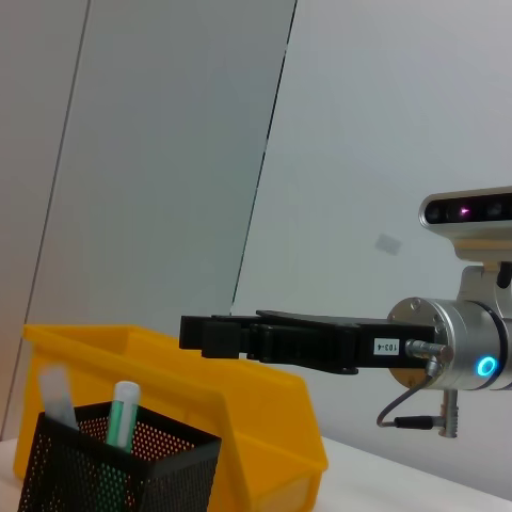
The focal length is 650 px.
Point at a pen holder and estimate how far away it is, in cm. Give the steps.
Position in the image: (79, 474)
Endpoints: (30, 457), (218, 457)
Apparent size = 218 − 30 = 188 px
Physical size ≈ 9.7 cm
Distance from the camera = focal length × physical size ÷ apparent size = 650 × 9.7 ÷ 188 = 33.5 cm
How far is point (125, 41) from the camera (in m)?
0.64
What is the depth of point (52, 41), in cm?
55.8
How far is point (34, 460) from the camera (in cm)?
32.7
